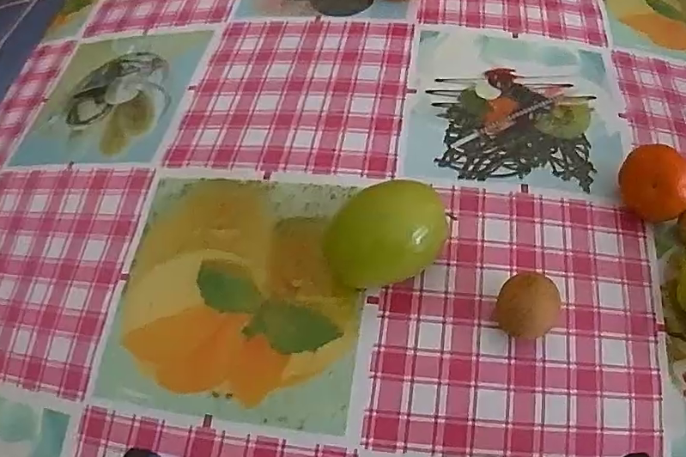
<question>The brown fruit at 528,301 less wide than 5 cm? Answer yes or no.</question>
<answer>yes</answer>
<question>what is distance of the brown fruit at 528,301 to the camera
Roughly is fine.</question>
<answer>19 cm</answer>
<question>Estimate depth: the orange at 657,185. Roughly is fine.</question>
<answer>21 cm</answer>
